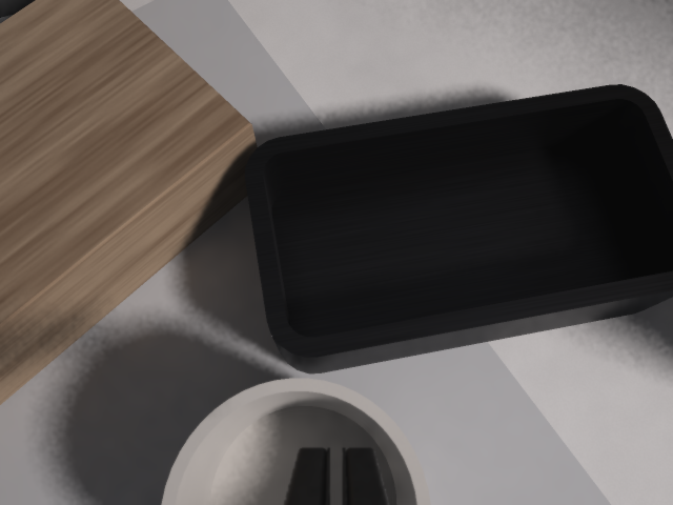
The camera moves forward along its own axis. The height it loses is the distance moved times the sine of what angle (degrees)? 71
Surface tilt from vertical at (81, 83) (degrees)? 90
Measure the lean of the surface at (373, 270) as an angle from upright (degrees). 90
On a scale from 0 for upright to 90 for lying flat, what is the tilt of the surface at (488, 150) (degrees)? 0
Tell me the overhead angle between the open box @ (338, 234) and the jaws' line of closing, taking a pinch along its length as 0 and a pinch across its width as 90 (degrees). 11
